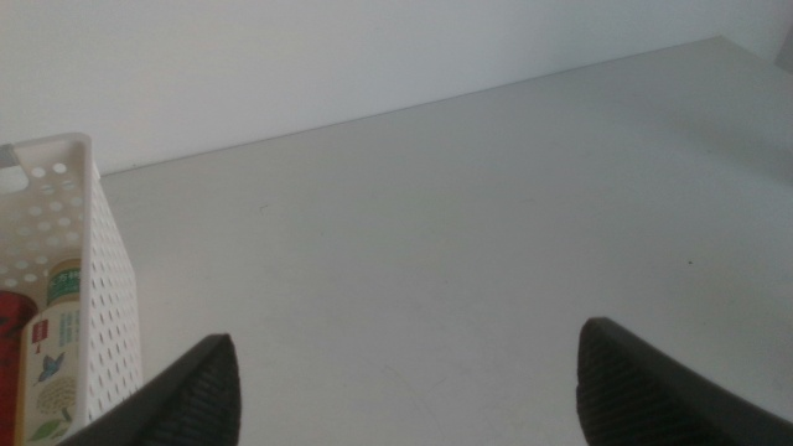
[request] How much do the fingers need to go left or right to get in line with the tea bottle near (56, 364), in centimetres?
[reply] 22.6 centimetres to the left
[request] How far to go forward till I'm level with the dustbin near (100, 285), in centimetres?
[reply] roughly 20.9 centimetres
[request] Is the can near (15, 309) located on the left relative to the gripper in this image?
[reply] yes
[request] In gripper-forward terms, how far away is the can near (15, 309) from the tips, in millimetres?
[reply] roughly 288 millimetres
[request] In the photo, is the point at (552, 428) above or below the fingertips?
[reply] below
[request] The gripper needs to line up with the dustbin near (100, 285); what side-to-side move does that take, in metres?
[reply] 0.185 metres to the left
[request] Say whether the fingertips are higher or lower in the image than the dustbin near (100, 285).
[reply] lower
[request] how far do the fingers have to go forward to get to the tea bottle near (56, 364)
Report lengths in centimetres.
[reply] roughly 21.1 centimetres
